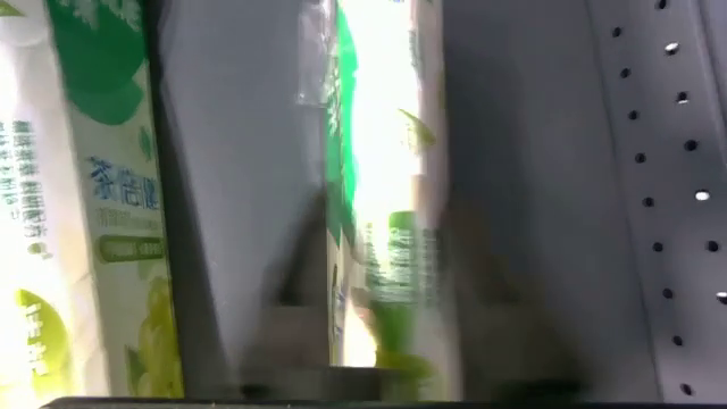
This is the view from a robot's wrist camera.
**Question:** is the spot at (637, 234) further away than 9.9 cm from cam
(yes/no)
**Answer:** Yes

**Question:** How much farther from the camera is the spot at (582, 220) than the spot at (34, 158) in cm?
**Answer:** 10.9

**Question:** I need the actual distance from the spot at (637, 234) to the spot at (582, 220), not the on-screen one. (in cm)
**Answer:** 3.0

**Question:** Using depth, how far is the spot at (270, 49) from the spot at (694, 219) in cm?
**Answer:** 20.8

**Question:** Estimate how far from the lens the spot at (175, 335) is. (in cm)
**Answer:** 13.8

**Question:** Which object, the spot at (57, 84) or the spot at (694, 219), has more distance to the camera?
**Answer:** spot at (694, 219)

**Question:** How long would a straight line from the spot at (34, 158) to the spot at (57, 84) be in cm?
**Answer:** 2.3

